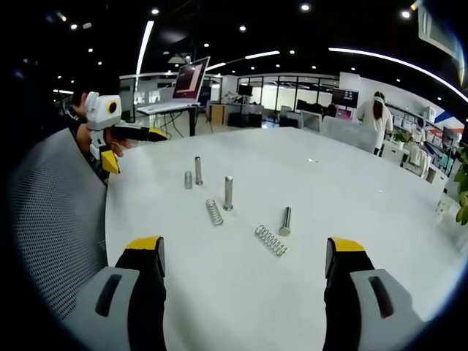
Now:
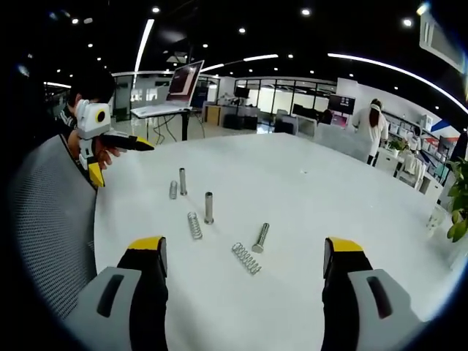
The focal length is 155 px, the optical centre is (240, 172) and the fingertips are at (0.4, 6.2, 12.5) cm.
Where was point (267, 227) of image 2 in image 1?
[290, 211]
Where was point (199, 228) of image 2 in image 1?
[219, 214]
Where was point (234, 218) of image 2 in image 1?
[253, 203]
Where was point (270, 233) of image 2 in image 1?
[292, 216]
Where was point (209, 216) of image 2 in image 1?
[228, 203]
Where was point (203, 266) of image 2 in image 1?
[226, 251]
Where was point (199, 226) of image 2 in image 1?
[219, 212]
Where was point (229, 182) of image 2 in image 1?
[244, 171]
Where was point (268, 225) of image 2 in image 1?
[289, 209]
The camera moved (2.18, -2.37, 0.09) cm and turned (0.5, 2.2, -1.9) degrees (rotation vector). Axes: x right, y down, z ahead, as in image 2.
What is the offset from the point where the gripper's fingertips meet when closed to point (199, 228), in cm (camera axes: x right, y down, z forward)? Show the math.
In image 1: (219, 214)
Lens distortion: too large to triangulate
Estimated depth ≈ 23.5 cm
Right of the camera ≈ -6.5 cm
Down from the camera ≈ 9.1 cm
From the fingertips = (right, down, depth) - fingertips = (-6.5, 9.1, 23.5) - (0.4, 6.2, 12.5) = (-6.9, 2.9, 11.0) cm
Would closing now pinch that exact spot? no
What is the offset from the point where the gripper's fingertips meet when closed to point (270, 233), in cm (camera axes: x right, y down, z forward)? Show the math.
In image 1: (292, 216)
Lens distortion: too large to triangulate
Estimated depth ≈ 24.4 cm
Right of the camera ≈ 5.2 cm
Down from the camera ≈ 10.3 cm
From the fingertips = (right, down, depth) - fingertips = (5.2, 10.3, 24.4) - (0.4, 6.2, 12.5) = (4.8, 4.1, 11.9) cm
Would closing now pinch that exact spot? no
